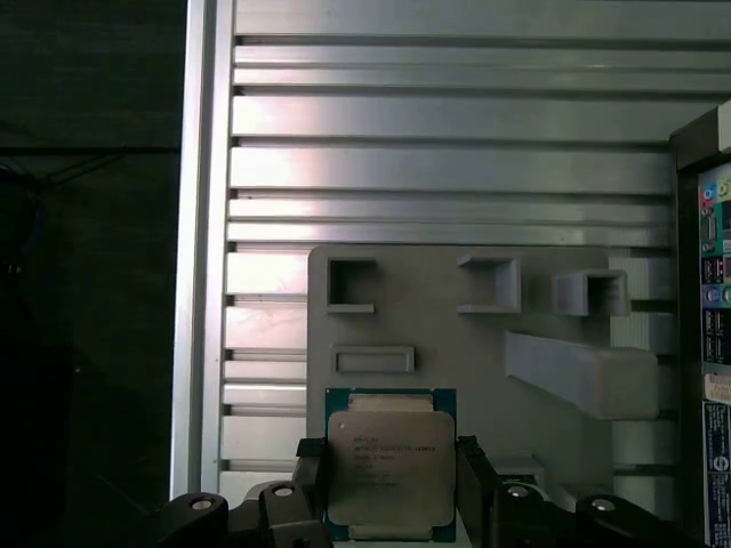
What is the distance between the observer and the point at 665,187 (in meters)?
0.34

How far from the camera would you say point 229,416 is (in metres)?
0.33

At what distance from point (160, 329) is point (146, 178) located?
1.338 ft

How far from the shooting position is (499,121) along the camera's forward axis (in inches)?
13.43

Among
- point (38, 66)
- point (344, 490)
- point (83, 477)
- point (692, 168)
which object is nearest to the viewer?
point (344, 490)

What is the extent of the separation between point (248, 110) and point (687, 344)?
36.0 cm

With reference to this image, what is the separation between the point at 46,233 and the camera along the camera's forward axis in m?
1.21

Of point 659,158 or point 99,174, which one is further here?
point 99,174

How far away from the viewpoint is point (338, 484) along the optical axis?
150 mm

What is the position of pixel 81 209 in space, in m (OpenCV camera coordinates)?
(-0.760, -0.187, 1.212)

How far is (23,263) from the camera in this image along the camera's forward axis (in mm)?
1204

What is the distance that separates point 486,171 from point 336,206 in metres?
0.12

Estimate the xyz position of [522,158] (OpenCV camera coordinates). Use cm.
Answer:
(12.0, -9.1, 34.0)

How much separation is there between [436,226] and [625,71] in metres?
0.19

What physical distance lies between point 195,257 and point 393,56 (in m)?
0.21

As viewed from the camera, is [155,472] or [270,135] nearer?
[270,135]

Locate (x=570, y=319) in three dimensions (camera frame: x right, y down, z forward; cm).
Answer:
(15.0, 2.9, 32.6)

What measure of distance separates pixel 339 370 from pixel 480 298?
11.3cm

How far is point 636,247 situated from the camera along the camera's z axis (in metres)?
0.34

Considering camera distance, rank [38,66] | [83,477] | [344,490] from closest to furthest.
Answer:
1. [344,490]
2. [83,477]
3. [38,66]

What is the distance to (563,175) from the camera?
0.34 metres

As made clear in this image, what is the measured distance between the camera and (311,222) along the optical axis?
1.112ft

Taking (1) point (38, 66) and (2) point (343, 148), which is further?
(1) point (38, 66)
